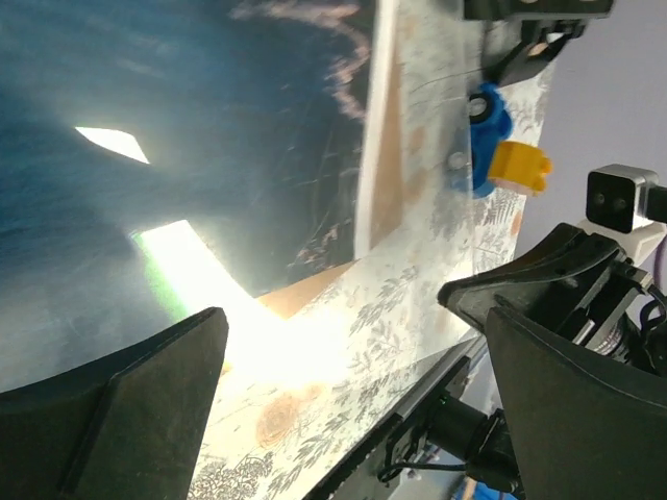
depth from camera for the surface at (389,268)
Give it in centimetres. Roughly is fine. Approximately 37 centimetres.
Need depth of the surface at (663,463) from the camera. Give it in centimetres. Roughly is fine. Roughly 6 centimetres from the viewpoint.
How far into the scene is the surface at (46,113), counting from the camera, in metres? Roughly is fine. The surface at (46,113) sits about 0.15 metres away.
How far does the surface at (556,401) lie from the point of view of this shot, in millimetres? About 93 millimetres from the camera.
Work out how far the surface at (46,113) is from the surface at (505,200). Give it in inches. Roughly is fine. About 21 inches apart.
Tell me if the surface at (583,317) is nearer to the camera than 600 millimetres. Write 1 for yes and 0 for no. 1
